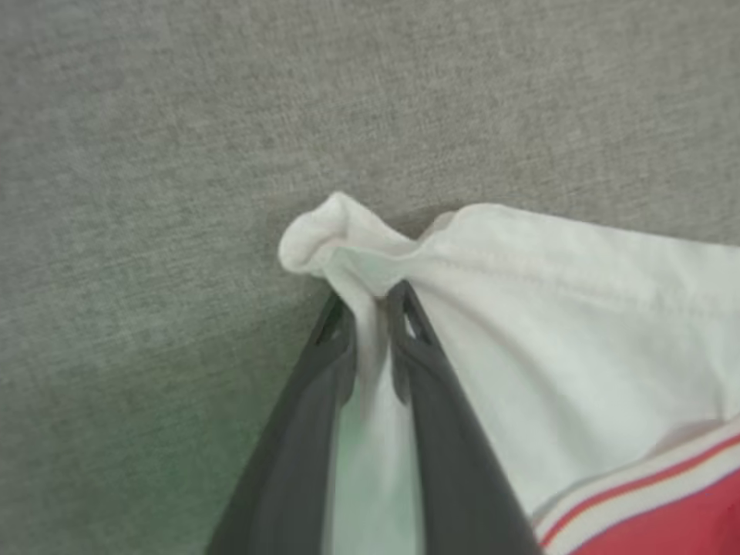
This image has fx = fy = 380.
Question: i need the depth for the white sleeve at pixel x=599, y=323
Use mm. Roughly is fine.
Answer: 109 mm.

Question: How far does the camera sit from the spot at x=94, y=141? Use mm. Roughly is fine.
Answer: 76 mm.

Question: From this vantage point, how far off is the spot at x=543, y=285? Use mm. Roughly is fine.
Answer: 105 mm.

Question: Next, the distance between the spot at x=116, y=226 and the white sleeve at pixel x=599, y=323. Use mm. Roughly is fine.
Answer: 127 mm.

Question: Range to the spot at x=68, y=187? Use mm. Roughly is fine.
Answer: 77 mm.

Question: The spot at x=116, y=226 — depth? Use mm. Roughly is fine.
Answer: 80 mm.

